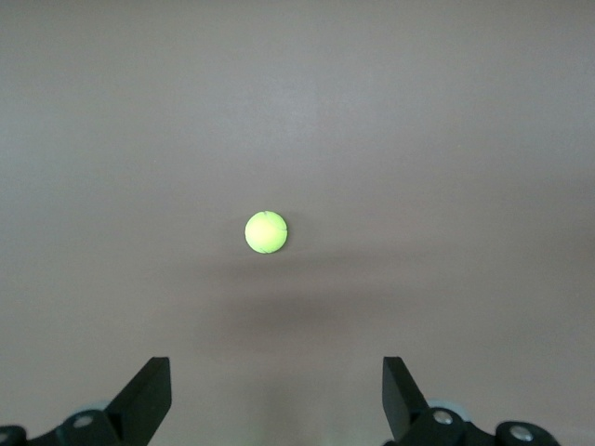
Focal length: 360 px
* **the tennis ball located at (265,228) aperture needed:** 6 centimetres.
